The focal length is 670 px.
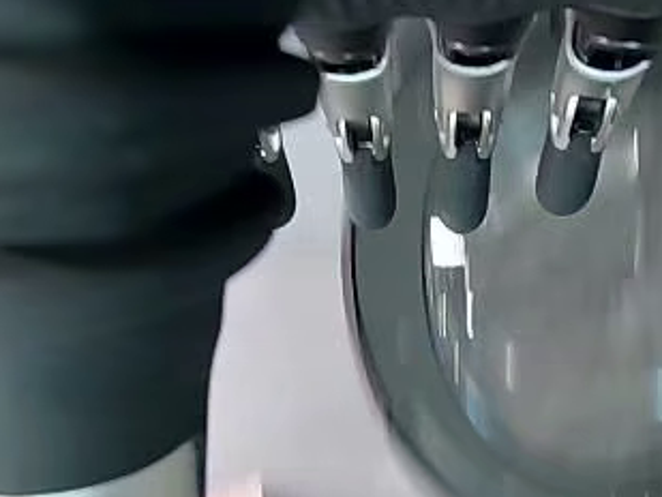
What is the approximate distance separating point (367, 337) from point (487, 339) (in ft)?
0.28

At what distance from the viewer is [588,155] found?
0.16 metres

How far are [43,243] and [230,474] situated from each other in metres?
1.38

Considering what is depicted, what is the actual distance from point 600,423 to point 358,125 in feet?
1.22

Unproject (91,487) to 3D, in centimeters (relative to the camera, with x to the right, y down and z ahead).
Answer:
(-2.3, 2.3, 6.5)

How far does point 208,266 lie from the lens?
0.214ft

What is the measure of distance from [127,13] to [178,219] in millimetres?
16

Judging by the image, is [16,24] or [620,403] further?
[620,403]

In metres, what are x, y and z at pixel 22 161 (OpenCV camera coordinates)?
(-0.022, -0.006, 0.053)

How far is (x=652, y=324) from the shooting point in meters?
0.47

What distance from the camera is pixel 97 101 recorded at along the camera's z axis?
5.3 centimetres

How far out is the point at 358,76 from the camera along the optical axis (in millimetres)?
148

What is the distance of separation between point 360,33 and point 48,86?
0.273 ft

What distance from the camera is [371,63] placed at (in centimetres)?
14.5

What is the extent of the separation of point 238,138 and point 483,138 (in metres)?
0.12

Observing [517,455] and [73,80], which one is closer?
[73,80]

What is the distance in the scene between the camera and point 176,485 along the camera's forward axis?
0.237 ft

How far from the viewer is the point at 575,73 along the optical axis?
0.453 ft

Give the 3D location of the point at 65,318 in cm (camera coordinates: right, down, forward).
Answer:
(-2.2, 0.6, 5.8)

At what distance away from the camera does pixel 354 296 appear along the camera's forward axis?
1.442ft
